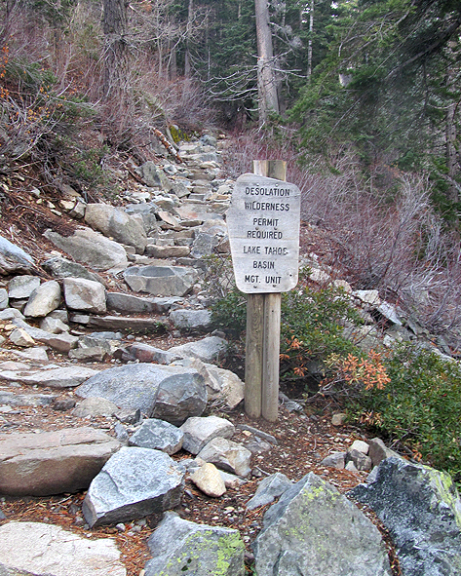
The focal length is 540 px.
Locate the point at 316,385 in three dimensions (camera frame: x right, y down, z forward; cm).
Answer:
(76, 86, 479)

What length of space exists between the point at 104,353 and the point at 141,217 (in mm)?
4448

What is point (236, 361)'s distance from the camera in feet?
16.2

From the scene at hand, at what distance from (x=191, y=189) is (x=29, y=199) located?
18.7 ft

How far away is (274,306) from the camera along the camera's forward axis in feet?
13.0

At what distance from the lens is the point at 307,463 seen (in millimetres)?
3641

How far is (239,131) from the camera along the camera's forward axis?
23.8 m

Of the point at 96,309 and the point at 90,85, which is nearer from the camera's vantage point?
the point at 96,309

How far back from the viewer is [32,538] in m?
2.34

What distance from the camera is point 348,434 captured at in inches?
164

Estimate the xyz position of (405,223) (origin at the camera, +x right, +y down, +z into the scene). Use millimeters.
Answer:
(2670, -976, 8381)

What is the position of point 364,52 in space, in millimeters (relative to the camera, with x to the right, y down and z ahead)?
(2213, -3913, 9205)

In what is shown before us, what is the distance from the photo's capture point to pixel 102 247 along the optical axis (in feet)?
25.0

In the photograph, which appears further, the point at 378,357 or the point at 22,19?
the point at 22,19

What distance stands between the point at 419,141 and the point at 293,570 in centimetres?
973

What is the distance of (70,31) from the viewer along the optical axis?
12.2 metres

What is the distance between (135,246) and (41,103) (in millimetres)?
2671

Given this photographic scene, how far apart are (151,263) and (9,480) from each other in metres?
5.47

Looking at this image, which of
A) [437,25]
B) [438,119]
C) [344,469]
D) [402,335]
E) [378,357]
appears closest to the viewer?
[344,469]

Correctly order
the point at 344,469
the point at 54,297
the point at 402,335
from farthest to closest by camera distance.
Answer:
the point at 402,335 > the point at 54,297 > the point at 344,469

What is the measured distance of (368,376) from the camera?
4.10 meters

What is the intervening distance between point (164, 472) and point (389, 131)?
29.9 feet

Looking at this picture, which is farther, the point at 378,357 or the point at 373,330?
the point at 373,330
